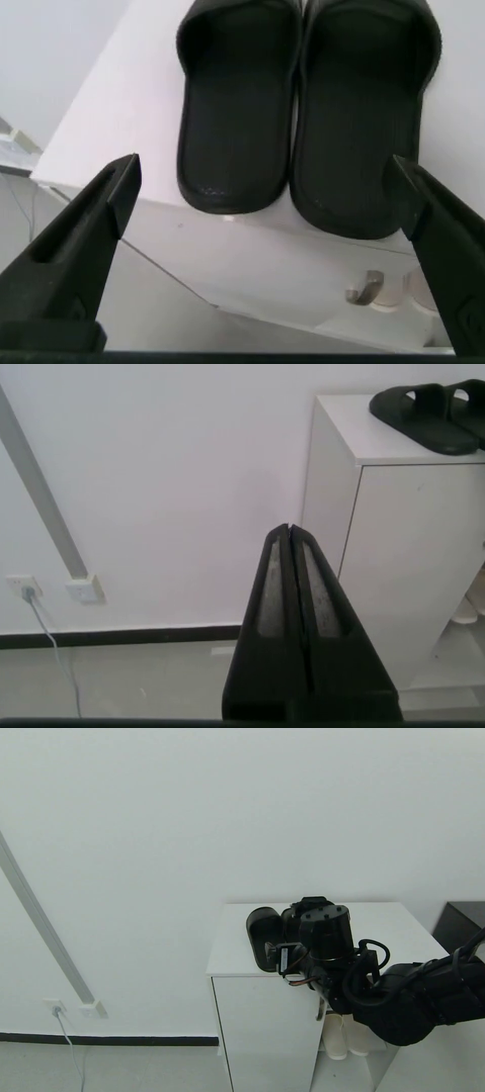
<question>What's the camera's distance to point <431, 507>? I need it in mm. No need to be exact.</question>
<answer>around 433 mm</answer>
<question>In the actual world, the cabinet @ <426, 566> is how far from point <176, 708>? I need it in mm. No need to be exact.</question>
<answer>around 753 mm</answer>
<question>From where this photo was taken, how far away is point <279, 433>? I need it in mm. No need to be exact.</question>
<answer>around 648 mm</answer>
